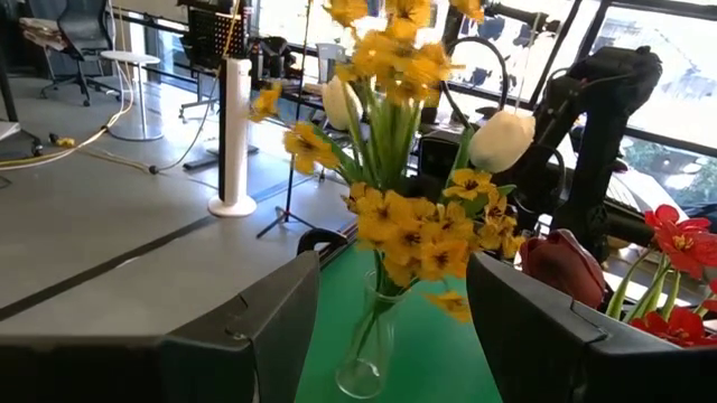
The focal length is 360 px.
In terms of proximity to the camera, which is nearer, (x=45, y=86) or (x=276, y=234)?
(x=276, y=234)

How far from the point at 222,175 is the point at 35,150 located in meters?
1.578

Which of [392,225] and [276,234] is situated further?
[276,234]

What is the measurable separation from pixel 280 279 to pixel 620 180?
1.337 metres

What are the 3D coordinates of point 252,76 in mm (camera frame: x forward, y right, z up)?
(2277, -690, 809)

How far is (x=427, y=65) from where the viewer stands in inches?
8.09

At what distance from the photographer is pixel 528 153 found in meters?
0.454

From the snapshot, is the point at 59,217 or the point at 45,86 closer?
the point at 59,217

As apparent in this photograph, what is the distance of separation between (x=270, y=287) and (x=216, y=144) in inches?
143.01

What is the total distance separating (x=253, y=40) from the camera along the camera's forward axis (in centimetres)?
229.6

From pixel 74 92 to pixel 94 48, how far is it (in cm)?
69.7

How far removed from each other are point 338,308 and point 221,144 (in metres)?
2.031

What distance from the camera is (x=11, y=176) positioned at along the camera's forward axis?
7.842 feet

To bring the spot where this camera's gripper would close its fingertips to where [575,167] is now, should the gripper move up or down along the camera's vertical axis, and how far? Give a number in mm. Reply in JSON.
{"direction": "up", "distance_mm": 72}

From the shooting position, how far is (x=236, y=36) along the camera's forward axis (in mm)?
2139

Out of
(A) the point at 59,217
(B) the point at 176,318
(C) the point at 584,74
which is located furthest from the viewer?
(A) the point at 59,217

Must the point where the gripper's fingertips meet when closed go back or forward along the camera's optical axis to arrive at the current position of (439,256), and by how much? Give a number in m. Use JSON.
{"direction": "forward", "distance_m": 0.118}

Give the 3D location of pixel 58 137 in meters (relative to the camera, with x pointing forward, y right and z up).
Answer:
(2.924, -2.472, 0.553)

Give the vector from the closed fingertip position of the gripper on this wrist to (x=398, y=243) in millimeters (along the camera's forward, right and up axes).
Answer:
(122, 13, -5)

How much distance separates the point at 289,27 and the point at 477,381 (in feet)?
12.788

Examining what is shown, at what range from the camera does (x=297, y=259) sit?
9.7cm

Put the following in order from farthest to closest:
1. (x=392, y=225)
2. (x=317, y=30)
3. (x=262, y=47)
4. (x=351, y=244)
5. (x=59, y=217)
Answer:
(x=317, y=30), (x=262, y=47), (x=59, y=217), (x=351, y=244), (x=392, y=225)

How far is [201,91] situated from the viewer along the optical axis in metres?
4.111

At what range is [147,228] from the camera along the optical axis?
7.008 ft

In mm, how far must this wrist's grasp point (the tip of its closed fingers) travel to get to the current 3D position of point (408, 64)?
137

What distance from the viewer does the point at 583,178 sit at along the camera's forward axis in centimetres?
51.5

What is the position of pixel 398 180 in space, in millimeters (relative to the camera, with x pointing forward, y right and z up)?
(241, 24, 16)
